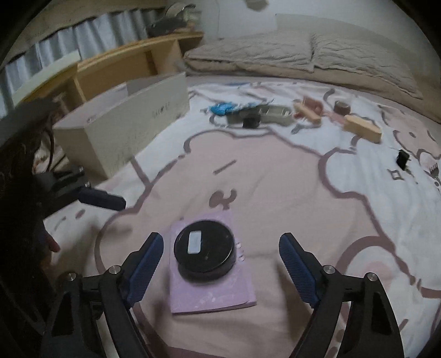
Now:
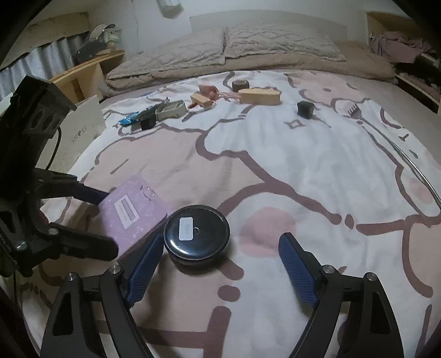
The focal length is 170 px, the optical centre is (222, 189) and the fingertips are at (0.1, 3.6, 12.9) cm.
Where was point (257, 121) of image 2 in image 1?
[366, 160]
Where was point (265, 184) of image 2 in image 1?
[379, 238]
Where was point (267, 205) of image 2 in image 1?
[378, 259]
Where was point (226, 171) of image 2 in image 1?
[356, 216]
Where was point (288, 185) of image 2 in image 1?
[393, 243]
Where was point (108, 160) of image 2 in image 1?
[204, 154]
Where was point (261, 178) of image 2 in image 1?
[377, 231]
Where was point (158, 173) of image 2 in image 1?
[283, 195]
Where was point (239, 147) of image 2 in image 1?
[361, 191]
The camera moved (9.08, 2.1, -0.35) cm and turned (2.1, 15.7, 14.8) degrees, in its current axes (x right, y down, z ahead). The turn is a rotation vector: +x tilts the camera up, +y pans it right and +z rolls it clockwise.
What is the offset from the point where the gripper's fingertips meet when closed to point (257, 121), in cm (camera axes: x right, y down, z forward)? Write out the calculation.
Same point in image 1: (366, 160)
Lens distortion: too large to triangulate
Depth by eye ≈ 24.1 cm
Right of the camera ≈ 5.3 cm
Down from the camera ≈ -10.4 cm
From the fingertips = (right, down, depth) − fingertips = (5.3, -10.4, 24.1) − (0.1, 3.6, 12.9) = (5.2, -14.0, 11.2) cm
Would the fingertips close on that exact spot? no
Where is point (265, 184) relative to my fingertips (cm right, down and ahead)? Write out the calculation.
Same point in image 1: (379, 238)
Lens distortion: too large to triangulate
Depth by eye ≈ 15.2 cm
Right of the camera = (x − centre x) × depth ÷ focal length = (265 − 222) × 15.2 ÷ 170 = 3.8 cm
Down from the camera = (y − centre y) × depth ÷ focal length = (184 − 189) × 15.2 ÷ 170 = -0.4 cm
From the fingertips = (right, down, depth) − fingertips = (3.8, -0.4, 15.2) − (0.1, 3.6, 12.9) = (3.7, -4.0, 2.3) cm
Would the fingertips close on that exact spot? no
